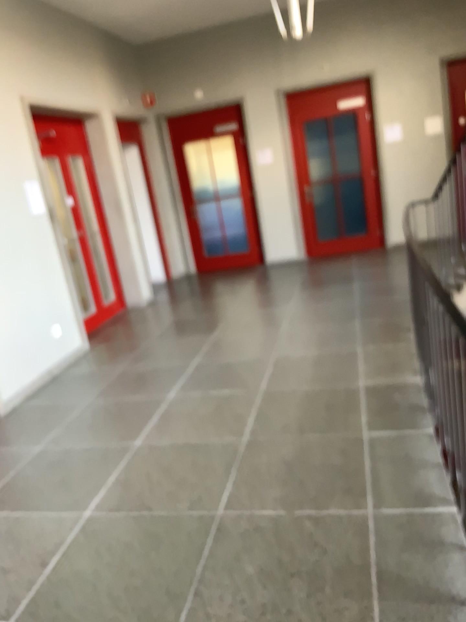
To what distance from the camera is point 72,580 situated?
219cm

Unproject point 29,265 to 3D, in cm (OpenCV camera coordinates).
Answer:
(-183, -40, 471)

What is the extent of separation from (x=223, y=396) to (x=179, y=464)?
854mm

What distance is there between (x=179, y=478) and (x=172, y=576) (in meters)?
0.70

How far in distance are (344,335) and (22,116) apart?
3.47 meters

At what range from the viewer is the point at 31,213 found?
4816 millimetres

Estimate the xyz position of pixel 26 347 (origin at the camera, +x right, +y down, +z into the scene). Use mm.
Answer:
(-1776, 328, 4520)

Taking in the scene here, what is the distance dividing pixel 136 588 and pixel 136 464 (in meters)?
0.96

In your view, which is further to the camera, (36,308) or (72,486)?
(36,308)

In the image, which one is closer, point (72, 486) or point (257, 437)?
point (72, 486)

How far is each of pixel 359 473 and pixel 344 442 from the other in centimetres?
31

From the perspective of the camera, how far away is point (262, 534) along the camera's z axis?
89.6 inches

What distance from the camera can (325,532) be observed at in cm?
223

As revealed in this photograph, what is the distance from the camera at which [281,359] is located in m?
4.20

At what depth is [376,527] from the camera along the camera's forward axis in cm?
221

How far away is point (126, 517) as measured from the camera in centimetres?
254

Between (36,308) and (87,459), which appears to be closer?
(87,459)

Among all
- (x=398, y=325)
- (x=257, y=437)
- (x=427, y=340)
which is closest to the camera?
(x=427, y=340)

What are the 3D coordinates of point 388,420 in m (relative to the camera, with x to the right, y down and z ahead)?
(0.89, 0.64, 3.03)

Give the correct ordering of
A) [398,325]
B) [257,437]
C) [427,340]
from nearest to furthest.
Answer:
[427,340] < [257,437] < [398,325]

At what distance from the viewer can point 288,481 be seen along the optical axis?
262cm

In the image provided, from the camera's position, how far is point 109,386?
428 cm

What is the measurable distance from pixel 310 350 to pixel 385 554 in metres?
2.32
